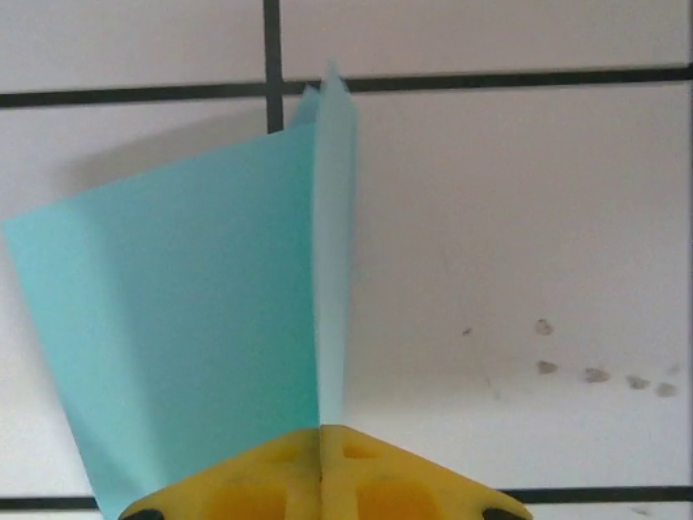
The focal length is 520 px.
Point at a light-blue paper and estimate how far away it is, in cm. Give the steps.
Location: (184, 284)
Opposite edges: (51, 368), (351, 242)
Span in pixels = sqrt((351 - 51)^2 + (368 - 242)^2) = 325 px
Physical span: about 8.0 cm
Distance from the camera = focal length * physical span / span in pixels = 520 * 8.0 / 325 = 12.8 cm
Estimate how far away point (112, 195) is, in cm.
12.3
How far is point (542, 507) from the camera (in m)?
0.125
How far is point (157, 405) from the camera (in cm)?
12.5
